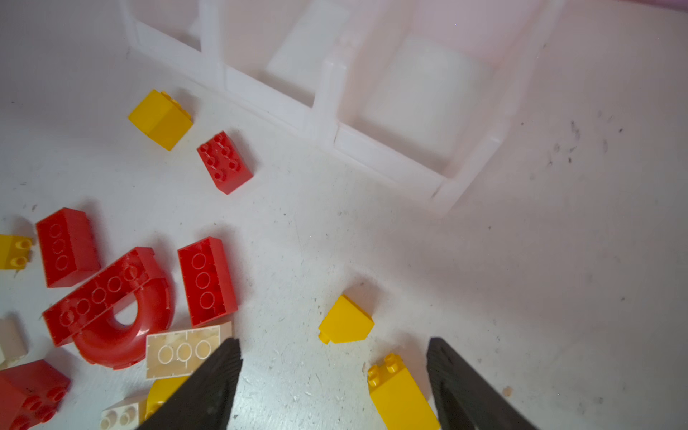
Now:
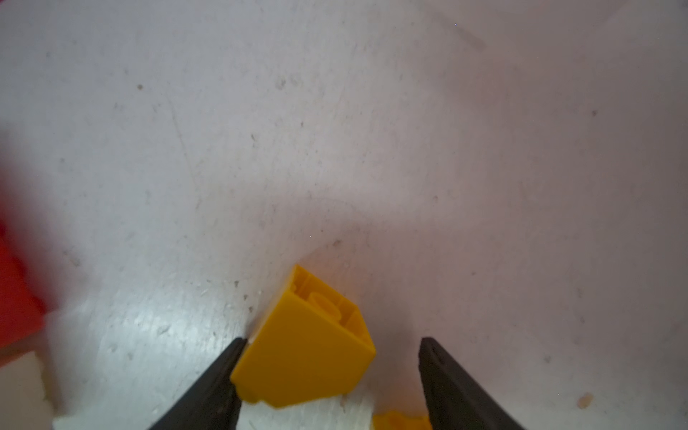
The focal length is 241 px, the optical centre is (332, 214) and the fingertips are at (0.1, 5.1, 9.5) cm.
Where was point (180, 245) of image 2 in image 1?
[293, 280]
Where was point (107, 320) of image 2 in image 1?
[259, 311]
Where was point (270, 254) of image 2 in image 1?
[331, 287]
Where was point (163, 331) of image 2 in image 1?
[281, 320]
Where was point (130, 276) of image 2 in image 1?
[271, 292]
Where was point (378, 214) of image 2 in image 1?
[381, 272]
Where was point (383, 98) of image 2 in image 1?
[383, 220]
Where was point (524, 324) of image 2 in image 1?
[463, 336]
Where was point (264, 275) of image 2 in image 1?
[327, 296]
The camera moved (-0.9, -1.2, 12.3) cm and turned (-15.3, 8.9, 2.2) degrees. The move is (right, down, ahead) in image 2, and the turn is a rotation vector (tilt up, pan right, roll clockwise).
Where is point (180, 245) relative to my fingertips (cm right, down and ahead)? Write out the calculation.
Same point in image 1: (293, 280)
Lens distortion: small
Corrected for the turn = (293, 280) rotated by (15.3, -8.9, -2.2) degrees = (257, 217)
Disparity in x = 257 - 180 = 77 px
Pixels from centre = 257 - 332 = -75 px
Depth = (focal length * move right - pixels from centre * move ahead) / disparity = (241 * (-0.9) - (-75) * 12.3) / 77 = (-216.9 - (-922.5)) / 77 = 705.6 / 77 = 9.2 cm
Right of the camera = (x - centre x) * depth / focal length = (180 - 332) * 9.2 / 241 = -5.8 cm
Down from the camera = (y - centre y) * depth / focal length = (245 - 214) * 9.2 / 241 = 1.2 cm
From the fingertips = (right, down, depth) - fingertips = (-5.8, 1.2, 9.2) - (0.1, 5.1, 9.5) = (-5.9, -3.9, -0.3) cm
Would the fingertips close on that exact spot? no
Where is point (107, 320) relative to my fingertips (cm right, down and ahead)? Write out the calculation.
Same point in image 1: (259, 311)
Lens distortion: small
Corrected for the turn = (259, 311) rotated by (15.3, -8.9, -2.2) degrees = (225, 249)
Disparity in x = 225 - 107 = 118 px
Pixels from centre = 225 - 332 = -107 px
Depth = (focal length * move right - pixels from centre * move ahead) / disparity = (241 * (-0.9) - (-107) * 12.3) / 118 = (-216.9 - (-1316.1)) / 118 = 1099.2 / 118 = 9.3 cm
Right of the camera ≈ -8.7 cm
Down from the camera ≈ 3.8 cm
From the fingertips = (right, down, depth) - fingertips = (-8.7, 3.8, 9.3) - (0.1, 5.1, 9.5) = (-8.8, -1.3, -0.2) cm
Would the fingertips close on that exact spot? no
